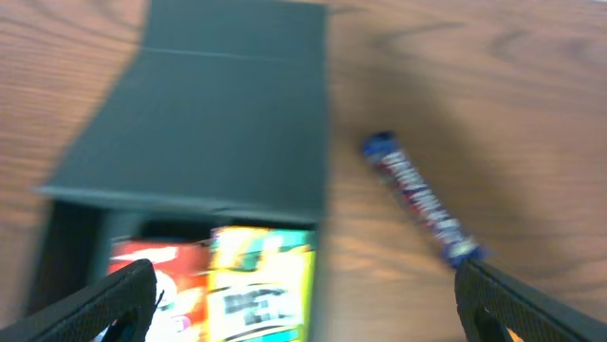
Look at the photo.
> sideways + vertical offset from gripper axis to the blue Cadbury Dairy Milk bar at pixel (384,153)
Right 7.7cm, down 3.4cm
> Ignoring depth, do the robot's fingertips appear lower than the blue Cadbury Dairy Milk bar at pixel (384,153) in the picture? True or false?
True
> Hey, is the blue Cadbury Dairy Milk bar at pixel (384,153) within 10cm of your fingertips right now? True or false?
False
